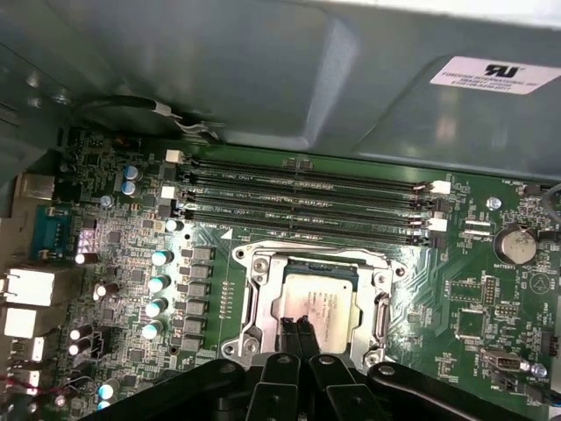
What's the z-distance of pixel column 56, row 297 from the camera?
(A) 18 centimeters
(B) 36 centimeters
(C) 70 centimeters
A
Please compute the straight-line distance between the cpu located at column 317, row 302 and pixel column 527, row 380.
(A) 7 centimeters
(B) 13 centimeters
B
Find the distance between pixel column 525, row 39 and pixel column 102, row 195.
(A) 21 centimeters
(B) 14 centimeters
A
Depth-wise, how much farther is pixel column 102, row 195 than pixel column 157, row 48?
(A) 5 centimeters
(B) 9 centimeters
B
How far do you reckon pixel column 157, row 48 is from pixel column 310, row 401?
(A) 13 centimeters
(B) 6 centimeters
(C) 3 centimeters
A
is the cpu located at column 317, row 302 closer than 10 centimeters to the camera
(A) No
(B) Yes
A
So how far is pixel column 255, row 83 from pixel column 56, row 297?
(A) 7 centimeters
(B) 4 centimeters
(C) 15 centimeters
C
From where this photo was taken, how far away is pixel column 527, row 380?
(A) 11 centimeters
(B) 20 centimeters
B
